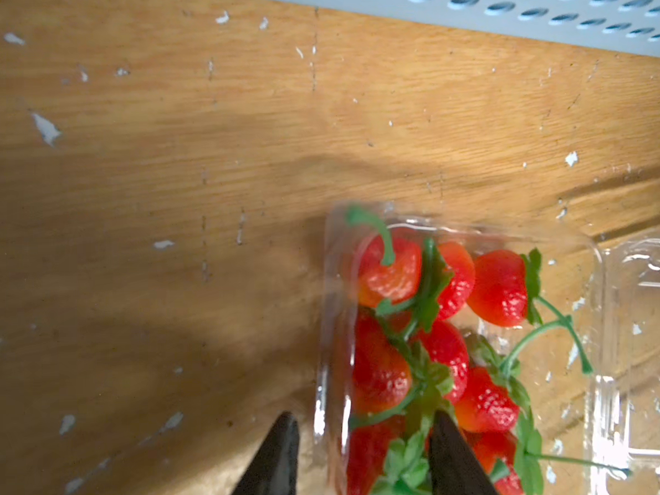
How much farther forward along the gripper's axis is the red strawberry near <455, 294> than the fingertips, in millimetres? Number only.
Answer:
35
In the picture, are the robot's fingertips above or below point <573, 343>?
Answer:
Below.
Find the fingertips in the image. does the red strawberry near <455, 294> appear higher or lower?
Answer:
Higher.
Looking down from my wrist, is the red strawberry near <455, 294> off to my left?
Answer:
No.
